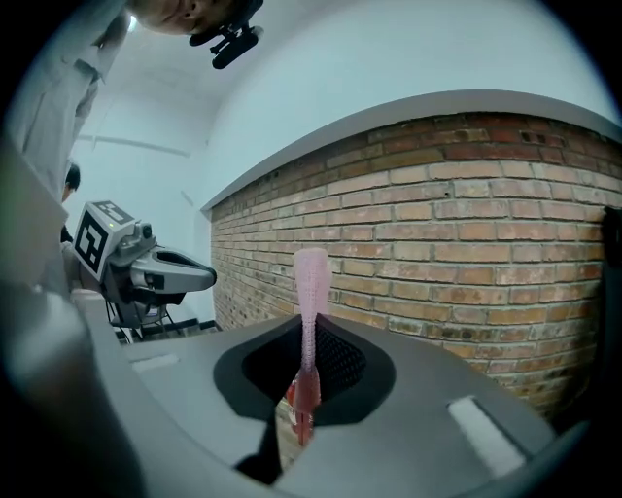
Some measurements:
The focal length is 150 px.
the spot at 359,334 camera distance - 0.073 meters
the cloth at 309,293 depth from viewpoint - 0.101 meters
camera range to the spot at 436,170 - 0.328 meters
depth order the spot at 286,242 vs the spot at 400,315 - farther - the spot at 286,242
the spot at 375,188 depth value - 0.454 meters
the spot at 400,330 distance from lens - 0.384 meters
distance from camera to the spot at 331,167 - 0.554 meters
